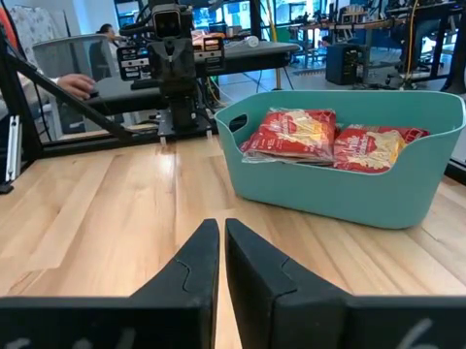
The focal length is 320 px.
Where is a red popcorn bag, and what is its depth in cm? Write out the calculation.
Location: (291, 139)
Opposite edges: (251, 136), (333, 136)
Size in the image = 333 - 251 = 82 px
Actual size ≈ 11.1 cm
Depth = focal length · actual size / size in the image = 320 · 11.1 / 82 = 43.3 cm
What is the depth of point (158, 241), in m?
0.392
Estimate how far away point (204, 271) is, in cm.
6.8
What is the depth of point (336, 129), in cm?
47.7
